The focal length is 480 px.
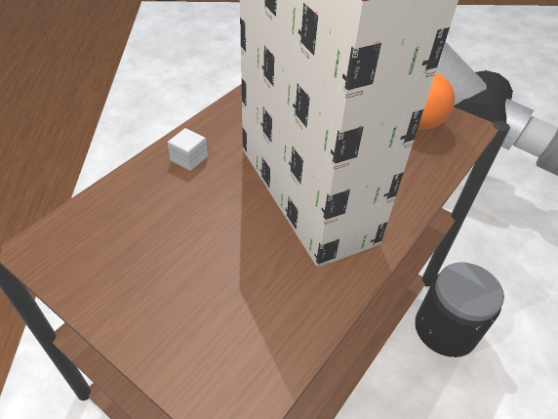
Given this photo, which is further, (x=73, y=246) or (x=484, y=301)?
(x=484, y=301)

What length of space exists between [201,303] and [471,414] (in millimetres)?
423

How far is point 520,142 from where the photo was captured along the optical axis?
0.745 metres

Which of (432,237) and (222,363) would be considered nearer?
(222,363)

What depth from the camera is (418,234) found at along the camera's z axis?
409mm

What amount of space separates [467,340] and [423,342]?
0.207 ft

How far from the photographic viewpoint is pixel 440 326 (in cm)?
60.9

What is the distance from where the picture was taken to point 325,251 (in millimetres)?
368

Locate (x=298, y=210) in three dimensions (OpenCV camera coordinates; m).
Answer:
(0.015, 0.001, 0.383)

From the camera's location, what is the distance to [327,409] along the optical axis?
0.587m

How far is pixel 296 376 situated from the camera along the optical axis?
32.0cm

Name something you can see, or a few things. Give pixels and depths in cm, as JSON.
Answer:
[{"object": "cube", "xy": [187, 148], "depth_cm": 43.4}, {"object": "box", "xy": [339, 67], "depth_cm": 26.1}, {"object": "jar", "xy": [458, 309], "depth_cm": 57.5}]

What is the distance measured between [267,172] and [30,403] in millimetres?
432

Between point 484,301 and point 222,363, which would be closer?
point 222,363

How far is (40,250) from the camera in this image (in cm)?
38.1

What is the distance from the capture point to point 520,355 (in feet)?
2.149

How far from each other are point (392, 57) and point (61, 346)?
16.41 inches

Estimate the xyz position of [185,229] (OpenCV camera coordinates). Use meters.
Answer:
(-0.079, 0.016, 0.403)
